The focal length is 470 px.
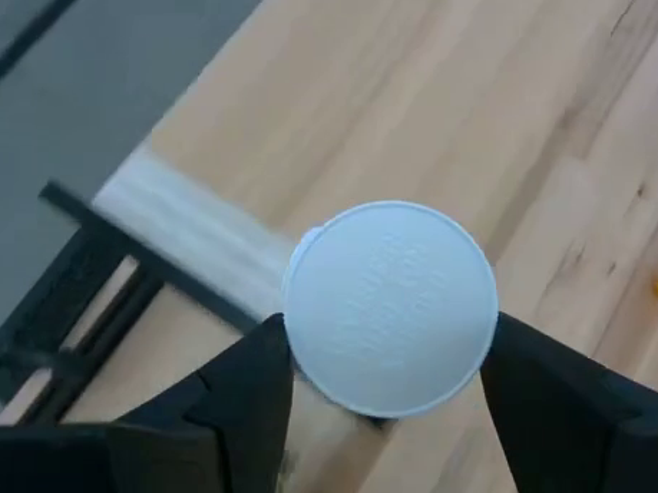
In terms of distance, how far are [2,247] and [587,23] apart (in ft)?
4.929

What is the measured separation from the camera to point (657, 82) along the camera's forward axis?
42.2cm

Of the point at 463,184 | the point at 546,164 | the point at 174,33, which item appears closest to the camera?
the point at 463,184

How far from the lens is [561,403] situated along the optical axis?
0.070 meters

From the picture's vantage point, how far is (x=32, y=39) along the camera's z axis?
1.545 m

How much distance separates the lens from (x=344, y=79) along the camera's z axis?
27.8 centimetres

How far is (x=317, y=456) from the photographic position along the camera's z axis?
0.351 meters

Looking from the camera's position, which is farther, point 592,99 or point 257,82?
point 592,99

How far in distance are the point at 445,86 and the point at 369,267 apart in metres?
0.209

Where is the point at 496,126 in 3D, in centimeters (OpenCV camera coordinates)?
(9.4, -6.7, 25.9)

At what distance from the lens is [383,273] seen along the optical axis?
3.74 inches

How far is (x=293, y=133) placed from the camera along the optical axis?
27.0 centimetres

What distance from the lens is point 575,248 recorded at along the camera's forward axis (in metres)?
0.382

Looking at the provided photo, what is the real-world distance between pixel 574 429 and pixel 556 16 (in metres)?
0.289

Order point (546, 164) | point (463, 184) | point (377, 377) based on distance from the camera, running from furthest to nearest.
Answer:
1. point (546, 164)
2. point (463, 184)
3. point (377, 377)

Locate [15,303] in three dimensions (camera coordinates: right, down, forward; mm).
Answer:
(-845, 153, 1257)

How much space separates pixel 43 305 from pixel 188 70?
0.977 metres

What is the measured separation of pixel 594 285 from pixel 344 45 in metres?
0.272

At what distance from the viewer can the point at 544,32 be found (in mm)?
276

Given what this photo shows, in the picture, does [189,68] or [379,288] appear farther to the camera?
[189,68]

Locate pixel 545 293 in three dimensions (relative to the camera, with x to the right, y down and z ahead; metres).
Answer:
(0.177, 0.038, 0.373)

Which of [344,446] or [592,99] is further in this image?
[592,99]

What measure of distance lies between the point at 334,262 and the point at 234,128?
200 mm
